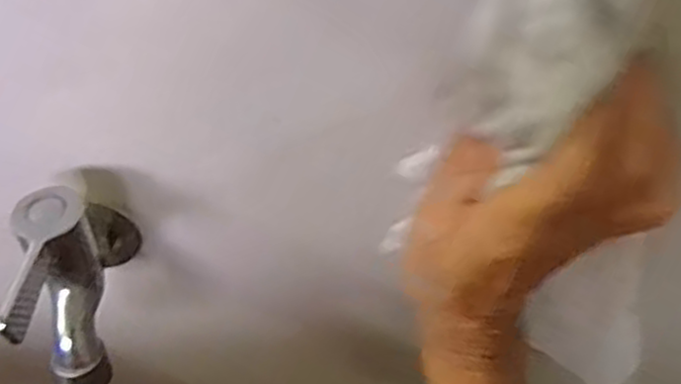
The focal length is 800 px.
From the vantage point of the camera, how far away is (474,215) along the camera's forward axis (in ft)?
1.022

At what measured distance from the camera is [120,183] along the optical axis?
34.4 centimetres

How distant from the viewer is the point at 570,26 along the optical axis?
26.1 cm

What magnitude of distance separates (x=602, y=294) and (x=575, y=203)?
99 millimetres

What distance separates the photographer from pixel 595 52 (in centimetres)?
26.3

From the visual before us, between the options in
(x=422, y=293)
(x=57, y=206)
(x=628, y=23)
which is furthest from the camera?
(x=422, y=293)

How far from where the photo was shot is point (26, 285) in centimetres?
28.0

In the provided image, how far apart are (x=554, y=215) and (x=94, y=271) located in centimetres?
18.4

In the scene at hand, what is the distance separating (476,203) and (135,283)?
17.8cm

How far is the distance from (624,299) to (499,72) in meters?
0.157

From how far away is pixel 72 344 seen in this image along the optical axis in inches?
12.77

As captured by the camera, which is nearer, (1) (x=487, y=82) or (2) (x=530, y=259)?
(1) (x=487, y=82)

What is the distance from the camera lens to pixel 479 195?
0.309 meters

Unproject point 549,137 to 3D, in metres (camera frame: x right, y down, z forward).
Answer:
(0.070, -0.018, 0.273)

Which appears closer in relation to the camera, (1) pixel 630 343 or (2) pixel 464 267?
(2) pixel 464 267

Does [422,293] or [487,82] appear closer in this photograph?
[487,82]

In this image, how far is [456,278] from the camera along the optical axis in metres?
0.322

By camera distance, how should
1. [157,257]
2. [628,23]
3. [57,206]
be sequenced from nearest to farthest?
[628,23] → [57,206] → [157,257]

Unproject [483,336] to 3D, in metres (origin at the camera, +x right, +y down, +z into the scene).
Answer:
(0.060, 0.061, 0.338)

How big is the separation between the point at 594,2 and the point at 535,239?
9.0cm

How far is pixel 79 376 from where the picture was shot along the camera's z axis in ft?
1.068

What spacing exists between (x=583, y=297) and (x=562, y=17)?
16.1 cm

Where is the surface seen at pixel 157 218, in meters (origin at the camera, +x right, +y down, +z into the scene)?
(-0.083, 0.012, 0.359)
